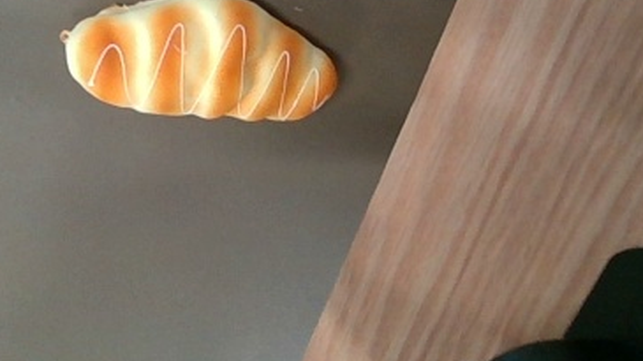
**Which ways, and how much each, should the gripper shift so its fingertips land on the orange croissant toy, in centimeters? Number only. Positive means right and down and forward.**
(-3.4, -5.6, 16.5)

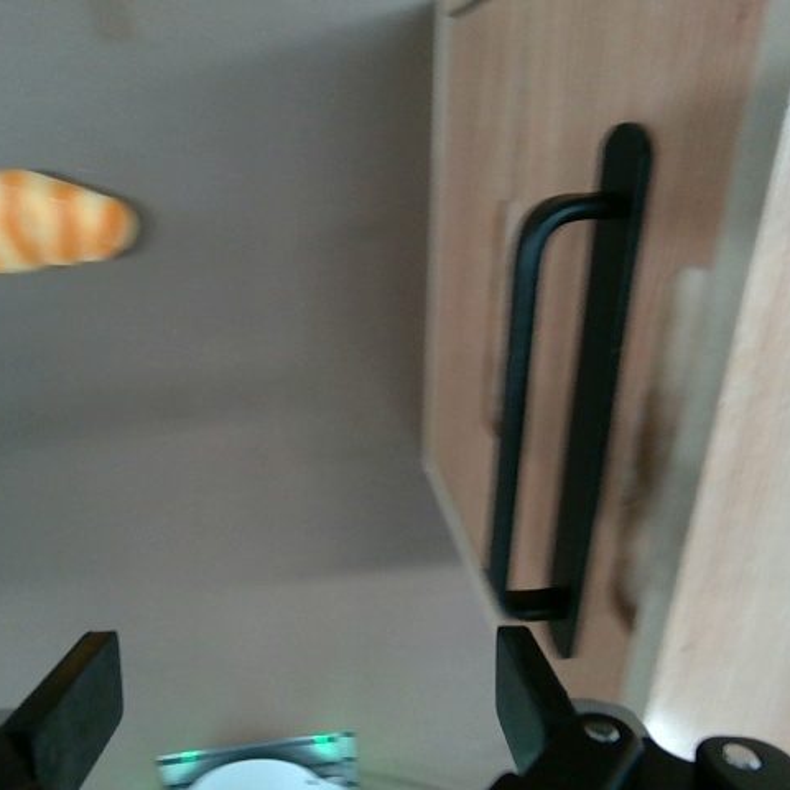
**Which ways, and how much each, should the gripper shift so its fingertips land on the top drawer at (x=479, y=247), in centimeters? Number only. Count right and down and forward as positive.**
(8.4, -10.6, 20.9)

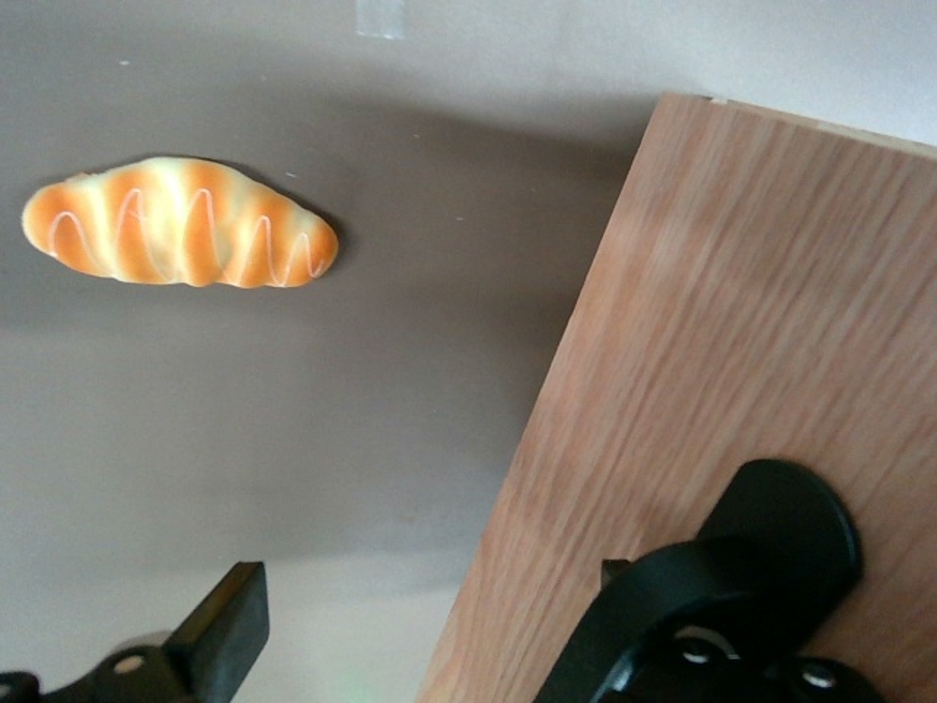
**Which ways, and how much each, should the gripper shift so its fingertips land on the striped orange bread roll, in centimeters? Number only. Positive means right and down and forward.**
(-12.2, -9.8, 11.5)

